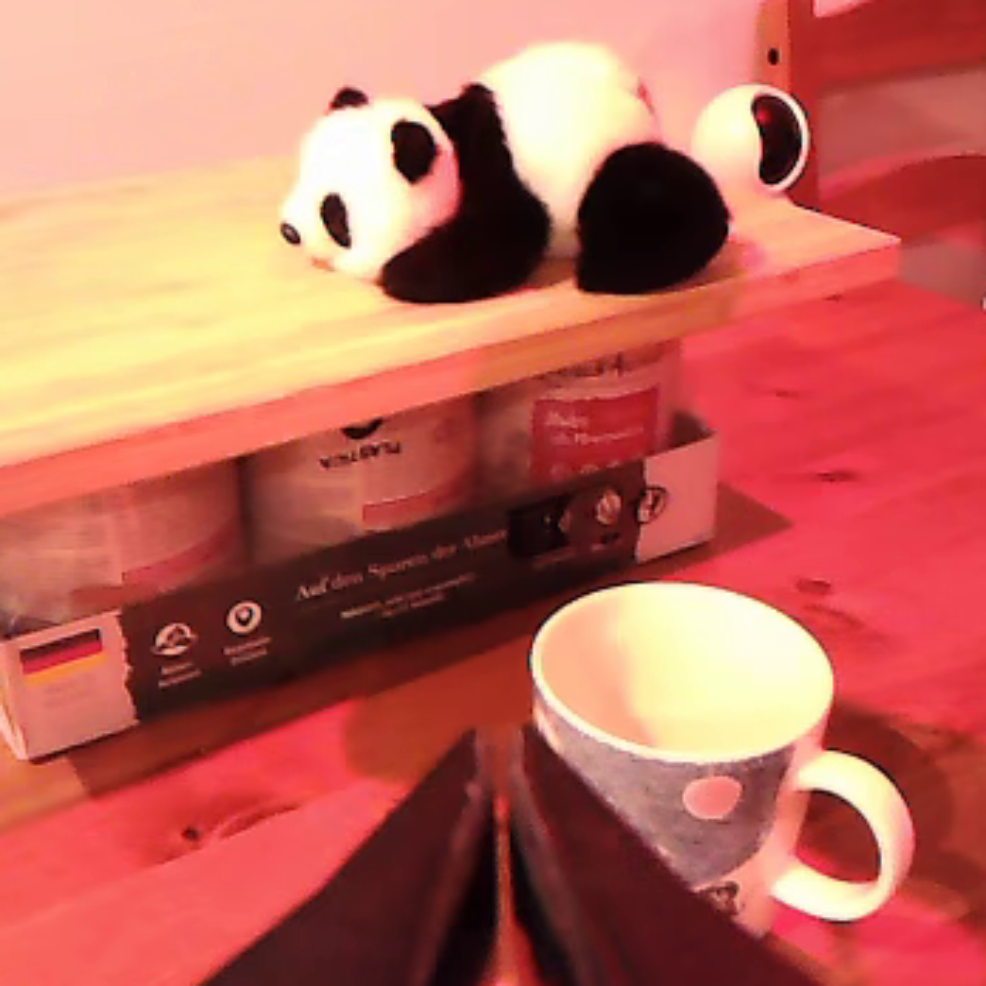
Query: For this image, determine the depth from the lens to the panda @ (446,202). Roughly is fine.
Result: Maybe 48 cm.
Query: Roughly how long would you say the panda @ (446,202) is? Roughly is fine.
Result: I'd say 15 cm.
